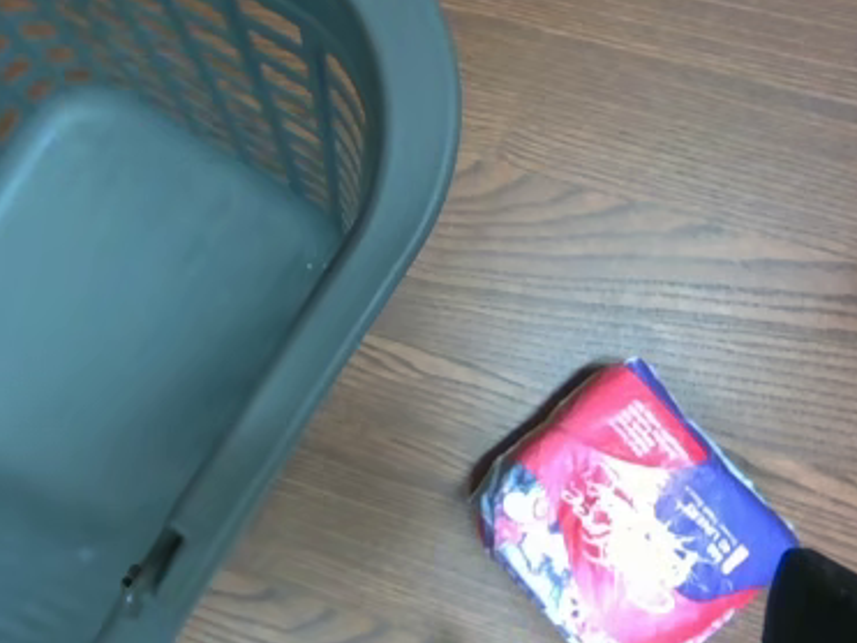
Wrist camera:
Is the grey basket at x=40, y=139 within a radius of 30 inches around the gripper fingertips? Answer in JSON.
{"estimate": true}
